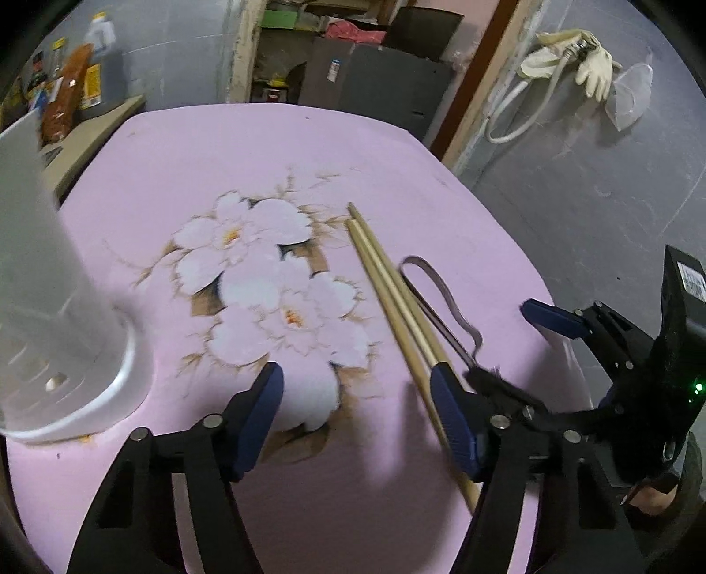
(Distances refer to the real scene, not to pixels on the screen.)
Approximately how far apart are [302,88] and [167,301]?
143.5 cm

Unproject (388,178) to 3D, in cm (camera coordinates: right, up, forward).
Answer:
(3.5, 12.4, 25.9)

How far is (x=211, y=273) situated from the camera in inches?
5.72

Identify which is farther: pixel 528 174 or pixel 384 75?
pixel 384 75

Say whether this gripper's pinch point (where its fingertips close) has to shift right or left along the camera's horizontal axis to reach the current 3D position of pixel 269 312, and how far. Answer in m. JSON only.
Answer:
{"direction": "left", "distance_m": 0.046}

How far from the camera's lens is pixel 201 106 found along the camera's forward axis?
27.2cm

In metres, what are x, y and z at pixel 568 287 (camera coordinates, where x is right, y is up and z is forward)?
(0.628, 0.030, 0.612)

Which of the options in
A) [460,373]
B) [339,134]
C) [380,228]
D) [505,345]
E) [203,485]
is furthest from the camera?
[339,134]

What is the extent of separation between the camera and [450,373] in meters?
0.101

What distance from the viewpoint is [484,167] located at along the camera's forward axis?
822mm

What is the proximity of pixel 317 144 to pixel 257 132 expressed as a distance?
7.4cm

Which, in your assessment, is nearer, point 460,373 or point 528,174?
point 460,373

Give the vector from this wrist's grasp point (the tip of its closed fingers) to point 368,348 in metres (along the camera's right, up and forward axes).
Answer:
(0.008, 0.007, 0.018)

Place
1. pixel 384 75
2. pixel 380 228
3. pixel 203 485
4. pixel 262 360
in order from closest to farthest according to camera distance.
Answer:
pixel 203 485
pixel 262 360
pixel 380 228
pixel 384 75

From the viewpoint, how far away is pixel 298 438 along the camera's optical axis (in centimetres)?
10.9

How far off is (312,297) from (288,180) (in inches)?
4.77

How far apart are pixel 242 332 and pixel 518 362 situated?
0.607ft

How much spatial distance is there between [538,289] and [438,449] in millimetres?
193

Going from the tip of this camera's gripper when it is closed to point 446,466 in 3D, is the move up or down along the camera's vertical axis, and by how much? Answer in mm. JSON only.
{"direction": "down", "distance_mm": 55}

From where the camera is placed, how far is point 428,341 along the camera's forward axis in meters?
0.159

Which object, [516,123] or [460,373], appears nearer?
[460,373]

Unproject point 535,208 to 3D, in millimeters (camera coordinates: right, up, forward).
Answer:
(564, 279, 676)

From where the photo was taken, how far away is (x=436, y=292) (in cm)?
18.5

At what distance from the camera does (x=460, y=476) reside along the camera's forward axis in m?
0.116

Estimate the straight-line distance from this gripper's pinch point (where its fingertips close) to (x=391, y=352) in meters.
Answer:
0.030

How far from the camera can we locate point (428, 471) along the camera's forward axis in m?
0.115

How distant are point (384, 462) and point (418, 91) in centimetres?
124.1
